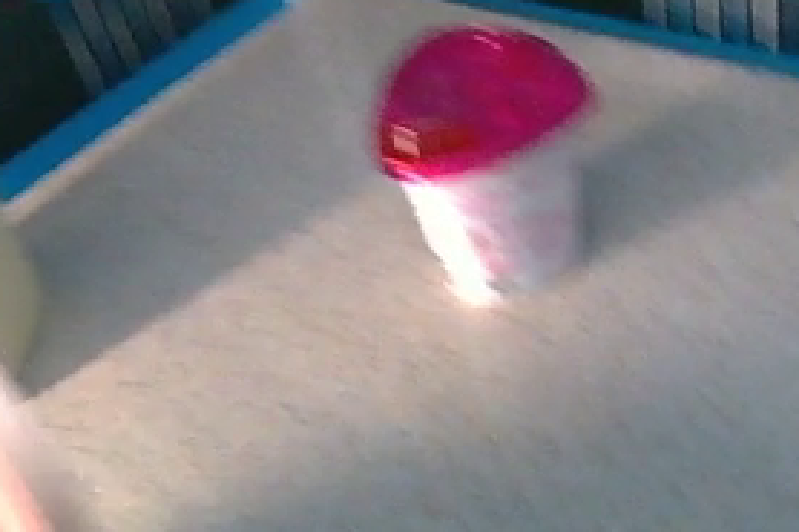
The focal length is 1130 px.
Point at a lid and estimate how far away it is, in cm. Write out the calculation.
Location: (478, 93)
Edges: (376, 145), (557, 49)
Size in the image = sqrt((557 - 376)^2 + (145 - 49)^2) = 205 px
True size: about 8.8 cm
Distance = focal length * true size / size in the image = 1130 * 8.8 / 205 = 48.5 cm
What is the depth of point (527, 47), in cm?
49.1
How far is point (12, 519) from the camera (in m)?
0.165
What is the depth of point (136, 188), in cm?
73.5
